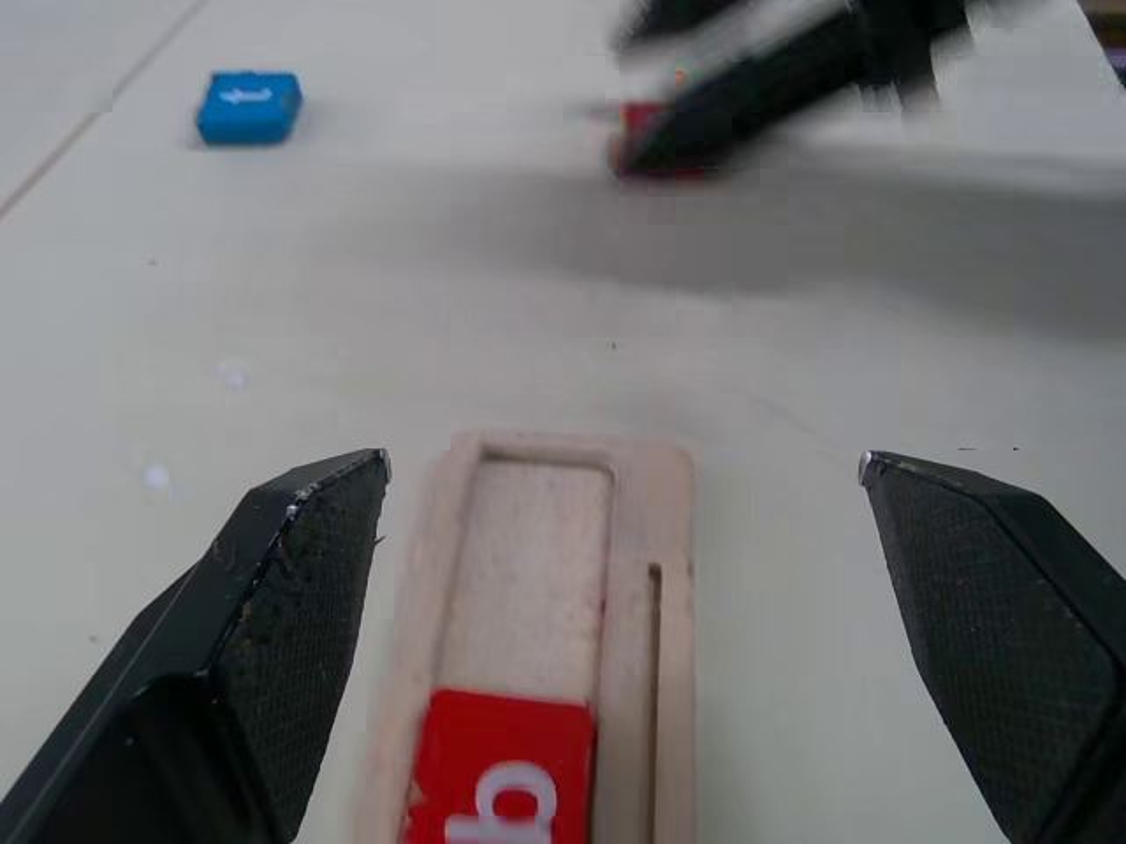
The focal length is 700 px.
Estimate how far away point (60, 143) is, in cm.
24.4
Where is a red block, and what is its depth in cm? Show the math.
Position in the image: (502, 765)
Opposite edges: (416, 765), (590, 778)
Size in the image = sqrt((590 - 416)^2 + (778 - 765)^2) = 174 px
True size ≈ 3.1 cm
Depth = focal length * true size / size in the image = 700 * 3.1 / 174 = 12.5 cm
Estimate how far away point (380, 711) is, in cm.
13.8
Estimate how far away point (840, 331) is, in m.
0.19
